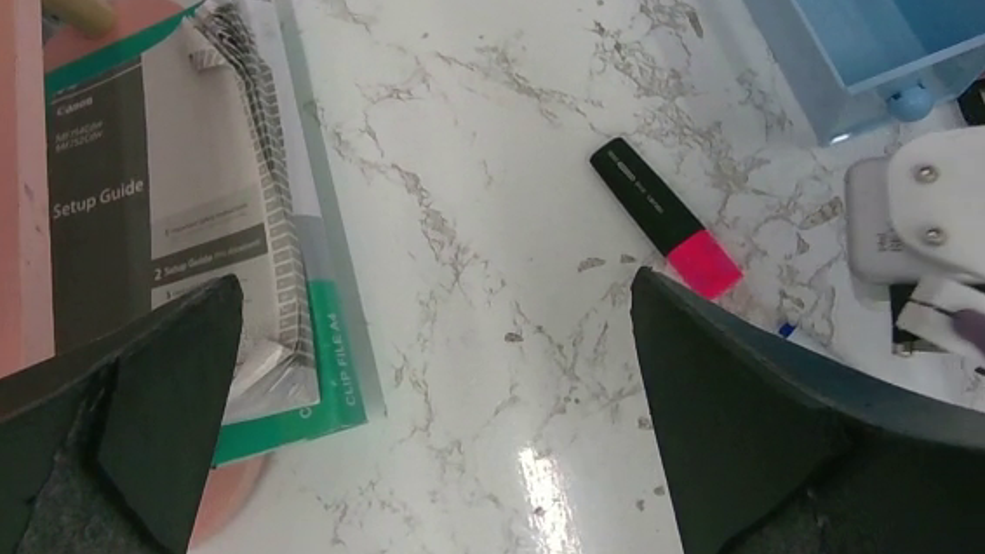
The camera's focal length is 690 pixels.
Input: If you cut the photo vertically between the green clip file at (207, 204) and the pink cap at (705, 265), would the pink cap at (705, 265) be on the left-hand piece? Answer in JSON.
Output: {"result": "no"}
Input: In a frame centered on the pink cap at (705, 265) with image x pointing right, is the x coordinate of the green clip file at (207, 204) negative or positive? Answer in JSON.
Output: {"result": "negative"}
